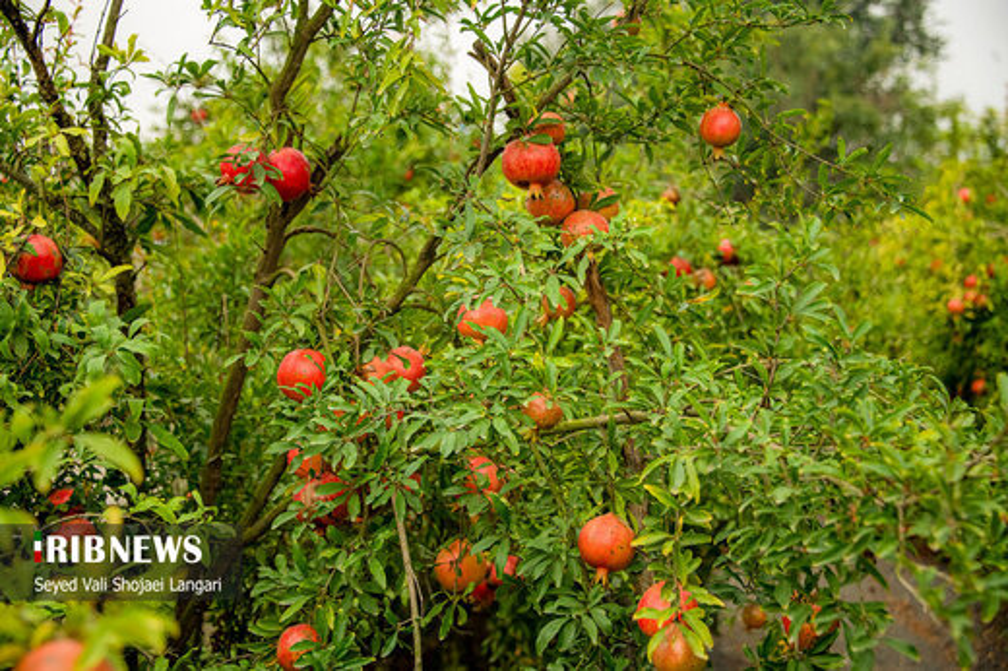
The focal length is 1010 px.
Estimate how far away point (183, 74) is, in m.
1.79
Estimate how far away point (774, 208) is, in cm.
193.1
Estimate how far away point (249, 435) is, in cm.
237.1
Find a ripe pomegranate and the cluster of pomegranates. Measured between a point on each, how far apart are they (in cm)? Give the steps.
Ripe pomegranate: at (605, 545), depth: about 149.0 cm
Cluster of pomegranates: at (274, 169), depth: about 173.2 cm
Difference in the image plane: about 80.4 cm
Depth difference = 173.2 - 149.0 = 24.2 cm
Straight-line distance = sqrt(difference in the image plane^2 + depth difference^2) = sqrt(80.4^2 + 24.2^2) = 84.0 cm
